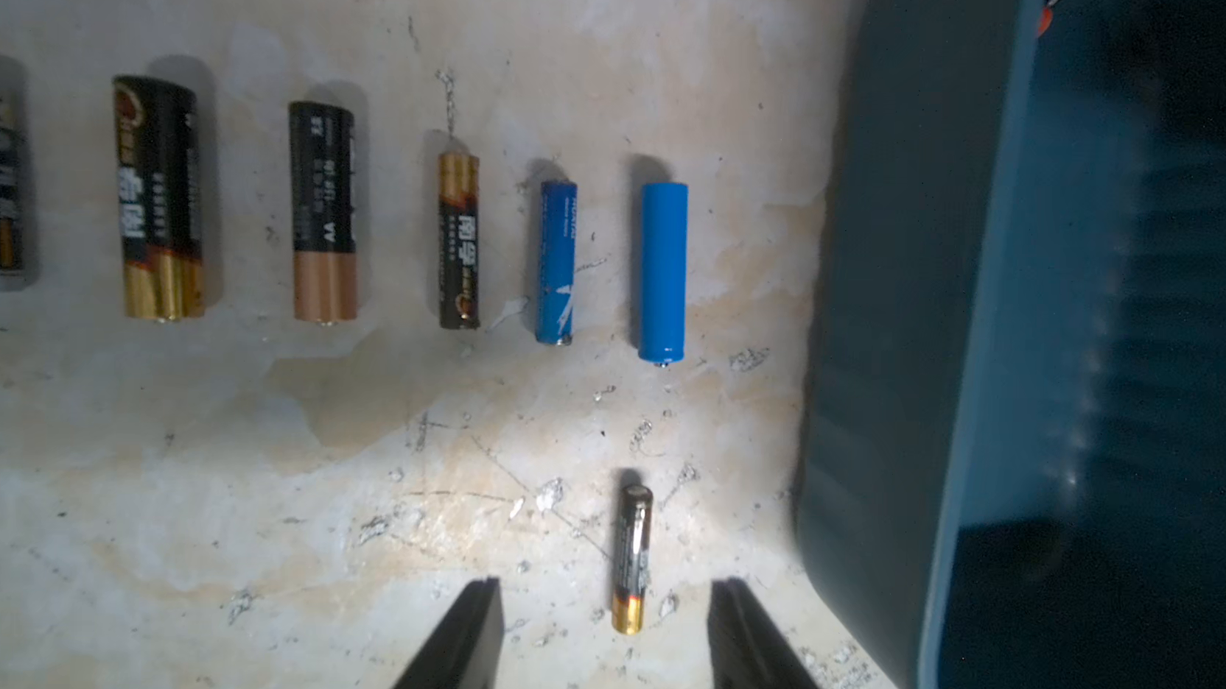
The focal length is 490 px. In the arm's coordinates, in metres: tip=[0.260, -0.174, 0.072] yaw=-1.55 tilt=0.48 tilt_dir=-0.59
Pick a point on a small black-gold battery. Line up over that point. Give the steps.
Small black-gold battery: at (633, 551)
Where the gripper would land: (563, 480)
Gap right in the image ~ 0.020 m
Gap up in the image ~ -0.020 m
Image right, in the arm's axes = (cos(yaw), sin(yaw)) = (cos(-1.55), sin(-1.55)) = (0.021, -1.000)
Image up, in the arm's axes = (-sin(yaw), cos(yaw)) = (1.000, 0.021)
Move = gap right * image right + gap up * image up = 0.020 * (0.021, -1.000) + (-0.020) * (1.000, 0.021) = (-0.020, -0.020) m
Goal = tip + move = (0.260, -0.174) + (-0.020, -0.020) = (0.240, -0.194) m
Distance to move = sqrt((-0.020)**2 + (-0.020)**2) = 0.028 m
Lined up already (within 0.02 m)? 0.028 >= 0.02, so no
